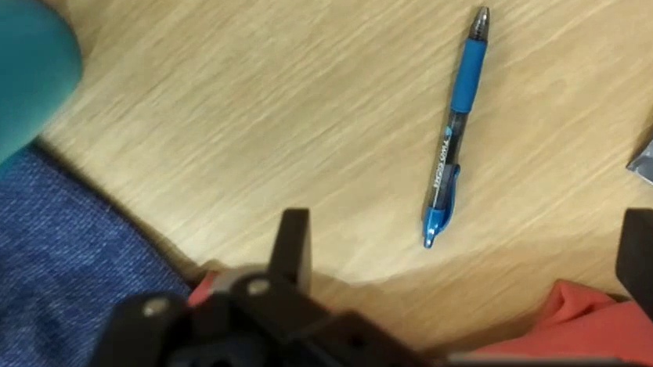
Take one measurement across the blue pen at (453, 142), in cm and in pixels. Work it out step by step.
Physical size: about 13.4 cm
Endpoints: (430, 246), (484, 7)
Apparent size = sqrt((484 - 430)^2 + (246 - 7)^2) = 245 px
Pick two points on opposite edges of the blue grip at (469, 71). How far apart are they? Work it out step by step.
Physical size: about 3.6 cm
Endpoints: (459, 112), (477, 41)
Apparent size = sqrt((477 - 459)^2 + (112 - 41)^2) = 73 px
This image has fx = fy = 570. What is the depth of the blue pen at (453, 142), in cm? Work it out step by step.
Distance = focal length * physical size / apparent size = 570 * 13.4 / 245 = 31.2 cm
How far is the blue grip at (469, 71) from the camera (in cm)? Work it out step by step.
Distance = focal length * physical size / apparent size = 570 * 3.6 / 73 = 28.1 cm
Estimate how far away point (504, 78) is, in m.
0.300
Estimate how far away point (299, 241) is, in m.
0.136
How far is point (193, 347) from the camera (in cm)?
10.8
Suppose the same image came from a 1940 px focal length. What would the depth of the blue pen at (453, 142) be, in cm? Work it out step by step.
Distance = focal length * physical size / apparent size = 1940 * 13.4 / 245 = 106.1 cm
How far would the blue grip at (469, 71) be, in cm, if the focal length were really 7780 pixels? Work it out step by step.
Distance = focal length * physical size / apparent size = 7780 * 3.6 / 73 = 383.7 cm
